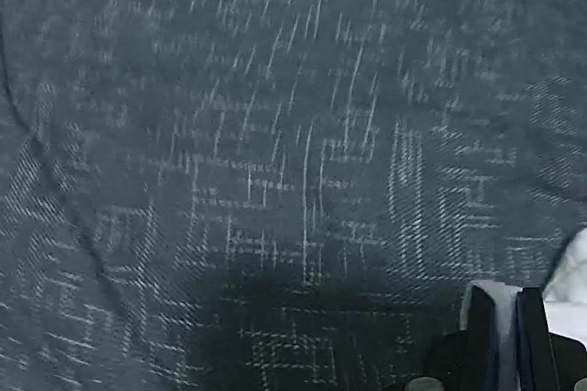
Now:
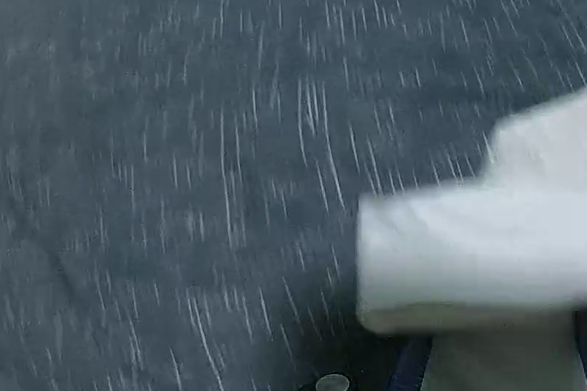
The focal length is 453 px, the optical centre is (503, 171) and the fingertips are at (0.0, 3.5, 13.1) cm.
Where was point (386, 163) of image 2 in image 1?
[469, 238]
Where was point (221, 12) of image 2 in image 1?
[318, 5]
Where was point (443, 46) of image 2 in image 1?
[533, 119]
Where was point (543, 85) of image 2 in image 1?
out of view
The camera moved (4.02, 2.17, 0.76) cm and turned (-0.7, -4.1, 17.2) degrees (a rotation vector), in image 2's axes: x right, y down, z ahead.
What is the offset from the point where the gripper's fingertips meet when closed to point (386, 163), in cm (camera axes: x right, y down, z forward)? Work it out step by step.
Same point in image 1: (469, 238)
Lens distortion: small
Corrected for the turn = (469, 238) rotated by (0.7, 4.1, -17.2) degrees = (521, 235)
Parallax in x = 521 - 386 = 135 px
Pixels from centre = 521 - 503 = 18 px
Depth = (focal length * move right - pixels from centre * move ahead) / parallax = (453 * 4.02 - 18 * 0.76) / 135 = (1821.06 - 13.68) / 135 = 1807.38 / 135 = 13.4 cm
Right of the camera = (x - centre x) * depth / focal length = (386 - 503) * 13.4 / 453 = -3.5 cm
Down from the camera = (y - centre y) * depth / focal length = (163 - 171) * 13.4 / 453 = -0.2 cm
From the fingertips = (right, down, depth) - fingertips = (-3.5, -0.2, 13.4) - (0.0, 3.5, 13.1) = (-3.5, -3.7, 0.3) cm
If I closed now, would that point be between the fingertips? no
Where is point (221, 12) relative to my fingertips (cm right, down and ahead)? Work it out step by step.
Same point in image 1: (318, 5)
Lens distortion: too large to triangulate
Depth ~ 14.9 cm
Right of the camera ~ -11.4 cm
Down from the camera ~ -6.4 cm
From the fingertips = (right, down, depth) - fingertips = (-11.4, -6.4, 14.9) - (0.0, 3.5, 13.1) = (-11.4, -9.9, 1.8) cm
If I closed now, would that point be between the fingertips? no
